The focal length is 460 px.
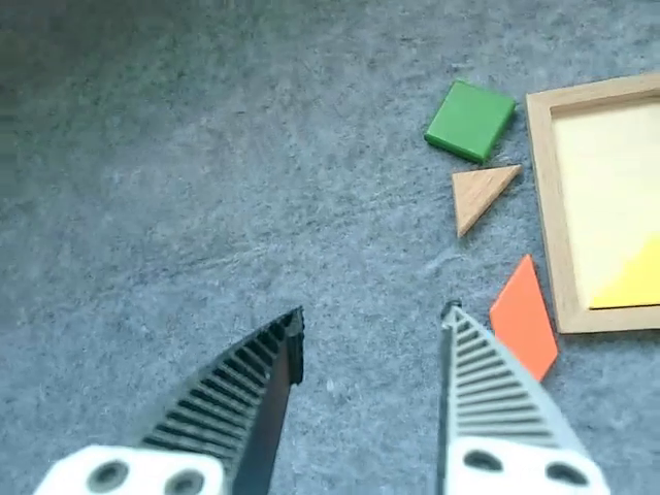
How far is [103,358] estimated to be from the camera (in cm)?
29.7

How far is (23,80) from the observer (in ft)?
1.228

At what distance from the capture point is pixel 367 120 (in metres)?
0.273

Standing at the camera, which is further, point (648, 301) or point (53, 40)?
point (53, 40)

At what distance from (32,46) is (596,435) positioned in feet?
1.543

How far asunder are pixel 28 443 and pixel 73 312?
8.8 cm

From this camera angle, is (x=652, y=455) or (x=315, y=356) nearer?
(x=652, y=455)

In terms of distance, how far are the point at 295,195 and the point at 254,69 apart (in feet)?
0.311

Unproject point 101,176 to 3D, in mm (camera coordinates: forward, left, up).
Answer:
(327, 158, 50)

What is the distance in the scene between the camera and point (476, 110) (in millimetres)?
245

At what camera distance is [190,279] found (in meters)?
0.289

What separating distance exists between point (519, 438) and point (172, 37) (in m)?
0.345

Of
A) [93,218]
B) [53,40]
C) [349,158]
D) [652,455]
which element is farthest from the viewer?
[53,40]

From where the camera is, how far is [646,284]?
207 mm

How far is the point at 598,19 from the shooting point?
24.5cm

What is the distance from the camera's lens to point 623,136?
0.743 ft

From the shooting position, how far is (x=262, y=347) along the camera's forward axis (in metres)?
0.110

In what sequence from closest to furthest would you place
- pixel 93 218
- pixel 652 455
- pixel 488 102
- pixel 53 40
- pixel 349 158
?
pixel 652 455 < pixel 488 102 < pixel 349 158 < pixel 93 218 < pixel 53 40

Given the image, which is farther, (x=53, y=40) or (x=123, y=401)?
(x=53, y=40)

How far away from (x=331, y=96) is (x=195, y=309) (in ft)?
0.506

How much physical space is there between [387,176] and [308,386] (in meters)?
0.124

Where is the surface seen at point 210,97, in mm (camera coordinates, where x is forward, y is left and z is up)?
(313, 78, 101)

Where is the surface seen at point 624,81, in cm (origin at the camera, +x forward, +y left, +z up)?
(22.6, -14.4, 8.1)
